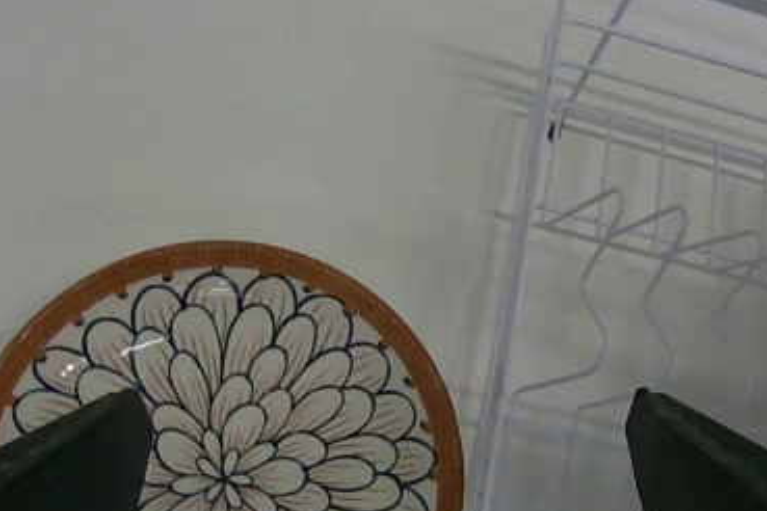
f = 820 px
Input: Would someone who claims the rack near (732,217) lies right of the image centre be mistaken?
A) yes B) no
Output: B
Input: If the rack near (732,217) were knocked straight sideways toward the closer of the photo's left and right edges, which edge would it head for, right or left?
A) left B) right
Output: B
